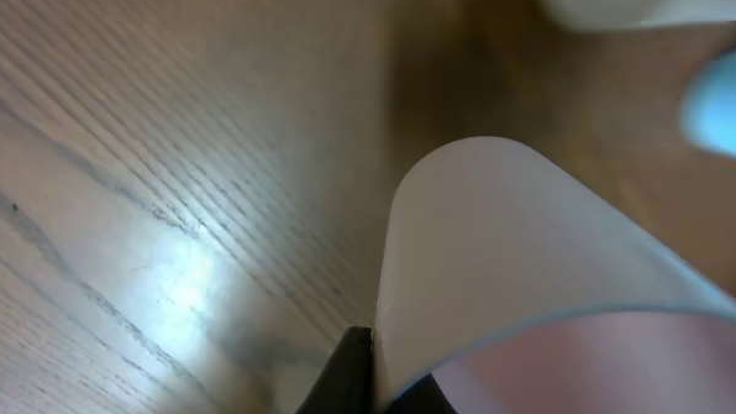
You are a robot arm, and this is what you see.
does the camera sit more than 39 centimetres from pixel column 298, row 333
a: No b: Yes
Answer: a
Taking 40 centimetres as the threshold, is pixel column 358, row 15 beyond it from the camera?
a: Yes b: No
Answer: b
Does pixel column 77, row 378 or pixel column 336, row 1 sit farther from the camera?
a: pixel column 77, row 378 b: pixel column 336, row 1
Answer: a
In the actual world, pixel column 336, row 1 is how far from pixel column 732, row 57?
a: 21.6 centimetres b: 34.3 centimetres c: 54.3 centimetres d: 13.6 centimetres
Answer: a
